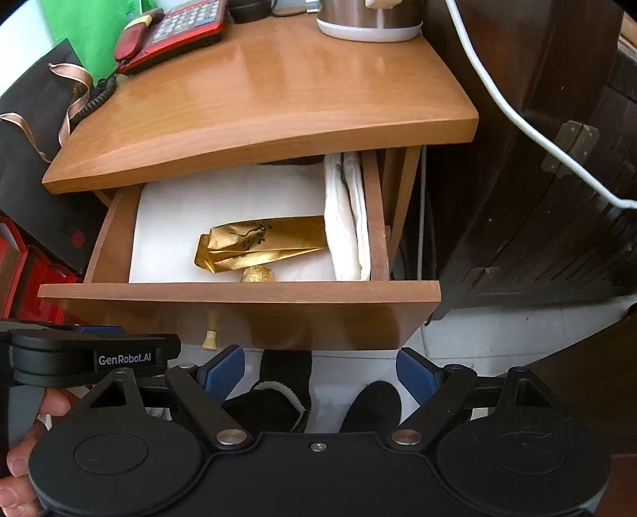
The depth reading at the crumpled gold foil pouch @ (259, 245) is 11.4 inches.
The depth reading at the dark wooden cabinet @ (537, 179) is 8.1 inches.
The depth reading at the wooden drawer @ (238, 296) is 7.4 inches.
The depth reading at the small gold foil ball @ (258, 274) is 11.6 inches.
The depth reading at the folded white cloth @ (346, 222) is 10.2 inches.
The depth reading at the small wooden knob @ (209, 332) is 9.8 inches.
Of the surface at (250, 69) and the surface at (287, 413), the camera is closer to the surface at (250, 69).
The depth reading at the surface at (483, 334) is 22.1 inches.
